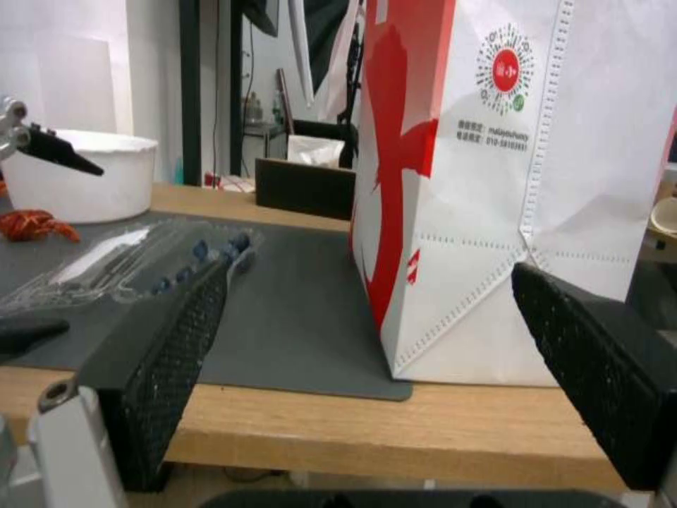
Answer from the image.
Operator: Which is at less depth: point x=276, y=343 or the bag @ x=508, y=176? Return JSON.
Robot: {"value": "bag @ x=508, y=176"}
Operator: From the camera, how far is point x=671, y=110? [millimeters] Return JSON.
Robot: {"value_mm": 237}
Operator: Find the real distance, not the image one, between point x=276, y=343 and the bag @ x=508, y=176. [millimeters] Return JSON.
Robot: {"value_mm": 216}
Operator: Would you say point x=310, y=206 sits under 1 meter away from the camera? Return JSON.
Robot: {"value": true}
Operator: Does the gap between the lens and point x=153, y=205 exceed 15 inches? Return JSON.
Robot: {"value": true}
